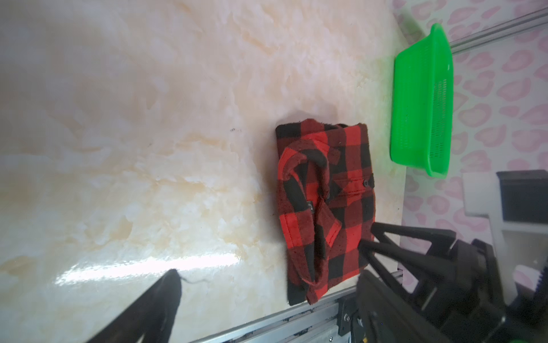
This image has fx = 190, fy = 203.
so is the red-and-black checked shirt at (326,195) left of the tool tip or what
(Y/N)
N.

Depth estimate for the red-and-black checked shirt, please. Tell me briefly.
I'd say 27.5 cm.

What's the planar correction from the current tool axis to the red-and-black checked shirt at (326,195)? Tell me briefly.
It's 8.7 cm right and 6.5 cm down.

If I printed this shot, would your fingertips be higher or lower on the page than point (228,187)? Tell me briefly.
The fingertips are lower in the shot.

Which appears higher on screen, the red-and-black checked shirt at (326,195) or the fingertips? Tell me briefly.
The red-and-black checked shirt at (326,195) is higher in the picture.

